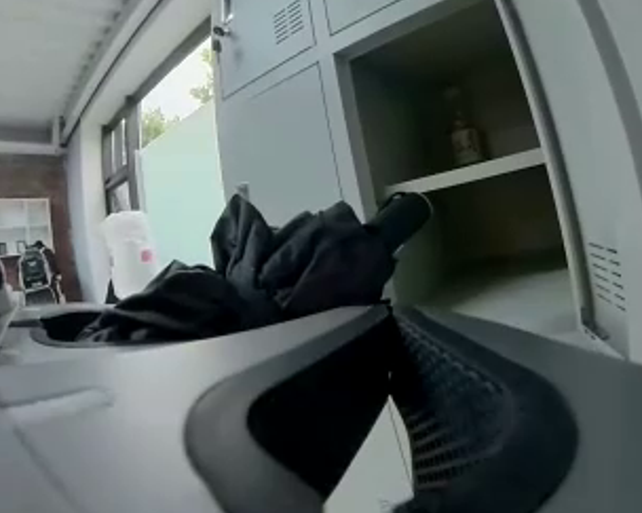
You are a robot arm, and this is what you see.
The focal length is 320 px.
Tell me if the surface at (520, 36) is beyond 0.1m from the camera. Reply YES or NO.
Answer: YES
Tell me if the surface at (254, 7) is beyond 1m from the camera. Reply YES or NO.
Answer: NO
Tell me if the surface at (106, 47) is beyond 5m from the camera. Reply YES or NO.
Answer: NO
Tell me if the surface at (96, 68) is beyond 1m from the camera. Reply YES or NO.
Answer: YES
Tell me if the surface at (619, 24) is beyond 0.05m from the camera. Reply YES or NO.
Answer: YES
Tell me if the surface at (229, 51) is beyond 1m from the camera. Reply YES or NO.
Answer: NO
